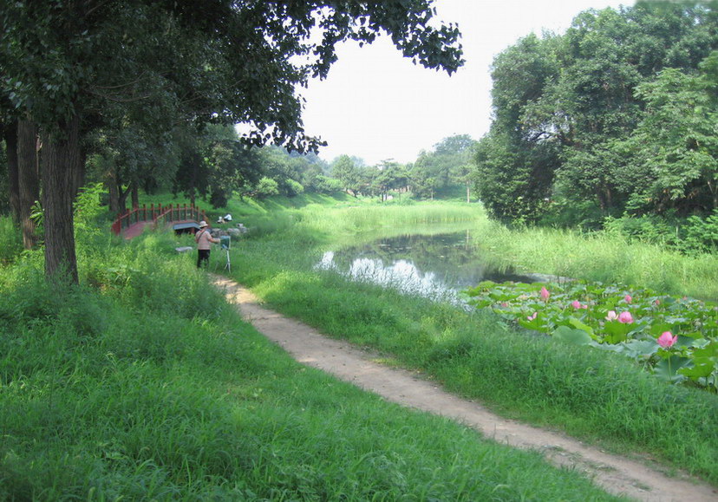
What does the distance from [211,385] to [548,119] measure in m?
25.8

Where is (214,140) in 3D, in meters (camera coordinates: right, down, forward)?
(-7.61, -5.85, 27.67)

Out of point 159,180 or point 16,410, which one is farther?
point 159,180

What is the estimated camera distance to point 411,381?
23.1 ft

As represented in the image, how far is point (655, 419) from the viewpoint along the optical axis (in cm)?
551

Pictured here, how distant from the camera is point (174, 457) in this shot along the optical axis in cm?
325

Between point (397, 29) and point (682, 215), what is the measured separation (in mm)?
19092

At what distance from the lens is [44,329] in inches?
208

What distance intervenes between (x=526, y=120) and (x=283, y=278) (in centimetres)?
1964

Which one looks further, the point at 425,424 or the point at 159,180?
the point at 159,180

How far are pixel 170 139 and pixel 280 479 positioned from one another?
741 cm

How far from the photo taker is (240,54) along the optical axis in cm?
732

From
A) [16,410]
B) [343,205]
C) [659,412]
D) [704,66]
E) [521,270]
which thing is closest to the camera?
[704,66]

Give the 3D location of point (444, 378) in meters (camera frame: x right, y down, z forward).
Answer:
(1.14, 1.71, 7.03)

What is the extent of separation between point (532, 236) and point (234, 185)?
20.1 m

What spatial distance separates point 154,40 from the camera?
8180mm

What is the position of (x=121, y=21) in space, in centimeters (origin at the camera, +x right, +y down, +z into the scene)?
(-298, -289, 659)

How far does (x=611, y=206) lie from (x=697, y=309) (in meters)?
15.8

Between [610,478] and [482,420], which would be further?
[482,420]

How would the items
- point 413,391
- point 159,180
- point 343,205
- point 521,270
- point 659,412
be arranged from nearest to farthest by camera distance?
1. point 659,412
2. point 413,391
3. point 521,270
4. point 159,180
5. point 343,205

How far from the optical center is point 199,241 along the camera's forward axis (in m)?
13.8

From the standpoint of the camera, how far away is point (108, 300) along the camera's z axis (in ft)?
23.9

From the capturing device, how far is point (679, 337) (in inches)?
298
